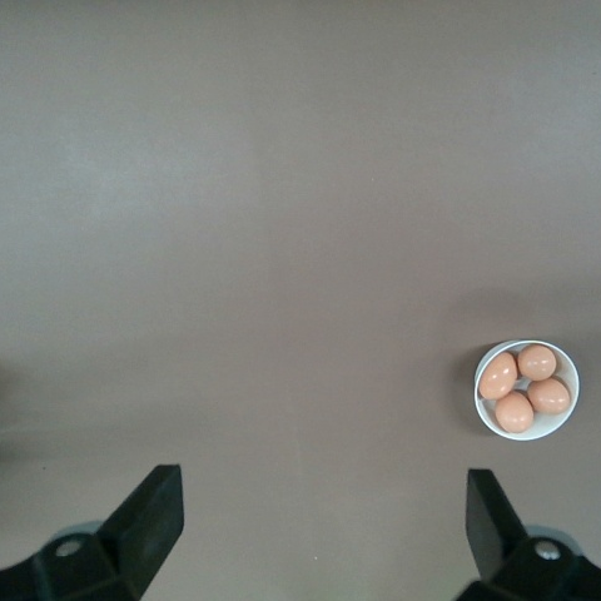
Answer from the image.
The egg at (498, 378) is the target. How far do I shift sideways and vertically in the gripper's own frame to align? Right 168 mm / down 69 mm
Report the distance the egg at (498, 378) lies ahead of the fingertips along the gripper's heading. Roughly 370 mm
